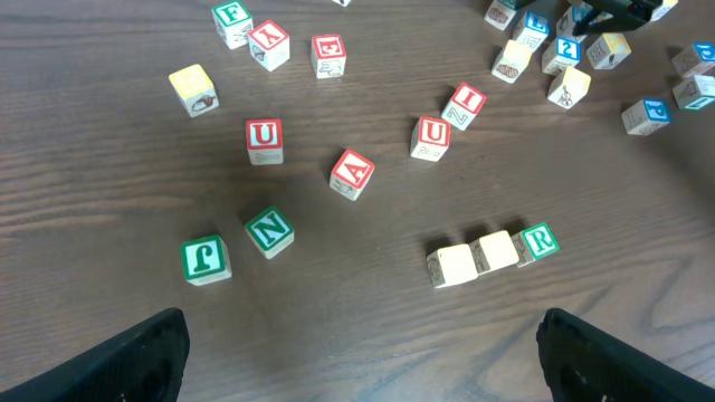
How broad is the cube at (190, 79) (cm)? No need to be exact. 3 centimeters
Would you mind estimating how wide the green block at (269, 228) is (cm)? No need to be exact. 3 centimeters
